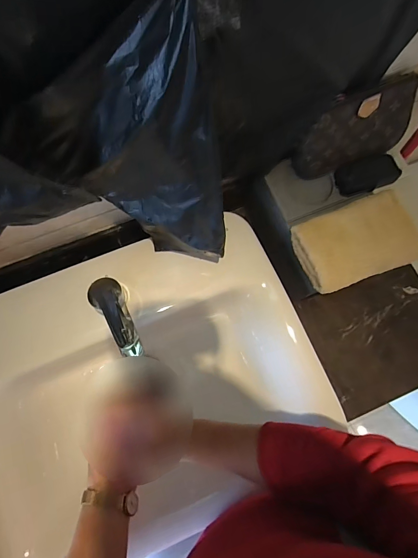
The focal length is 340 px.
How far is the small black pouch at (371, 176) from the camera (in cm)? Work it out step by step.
Edges: (335, 186), (397, 163)
Physical size ≈ 11.3 cm
Apparent size = √((397 − 335)² + (186 − 163)²) = 66 px
Distance from the camera = focal length × physical size / apparent size = 340 × 11.3 / 66 = 58.2 cm
